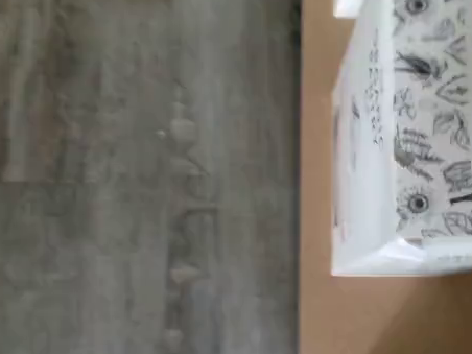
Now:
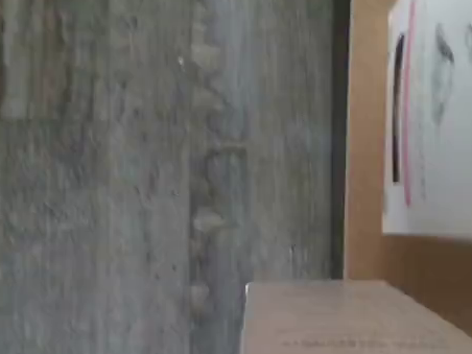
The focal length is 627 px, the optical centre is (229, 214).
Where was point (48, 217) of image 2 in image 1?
[40, 269]
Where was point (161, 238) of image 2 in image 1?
[141, 287]
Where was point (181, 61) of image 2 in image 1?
[162, 133]
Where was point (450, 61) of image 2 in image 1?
[358, 119]
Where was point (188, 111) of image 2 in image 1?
[167, 175]
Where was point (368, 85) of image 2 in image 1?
[316, 149]
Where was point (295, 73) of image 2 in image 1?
[260, 144]
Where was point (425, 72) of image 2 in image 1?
[347, 131]
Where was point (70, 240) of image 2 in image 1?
[59, 289]
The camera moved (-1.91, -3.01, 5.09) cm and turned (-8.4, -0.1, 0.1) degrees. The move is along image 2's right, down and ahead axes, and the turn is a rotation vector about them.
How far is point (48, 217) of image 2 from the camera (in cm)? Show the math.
Same point in image 1: (40, 269)
Lens distortion: small
With the camera's turn undone = (40, 269) rotated by (8.4, 0.1, -0.1) degrees = (42, 177)
Disparity in y = 177 - 217 = -40 px
Pixels from centre = 177 - 214 = -37 px
Depth = (focal length * move down - pixels from centre * move ahead) / disparity = (627 * (-3.01) - (-37) * 5.09) / (-40) = (-1887.27 - (-188.33)) / (-40) = -1698.94 / (-40) = 42.5 cm
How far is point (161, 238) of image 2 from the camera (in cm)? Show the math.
Same point in image 1: (141, 287)
Lens distortion: small
With the camera's turn undone = (141, 287) rotated by (8.4, 0.1, -0.1) degrees = (143, 195)
Disparity in y = 195 - 238 = -43 px
Pixels from centre = 195 - 214 = -19 px
Depth = (focal length * move down - pixels from centre * move ahead) / disparity = (627 * (-3.01) - (-19) * 5.09) / (-43) = (-1887.27 - (-96.71)) / (-43) = -1790.56 / (-43) = 41.6 cm
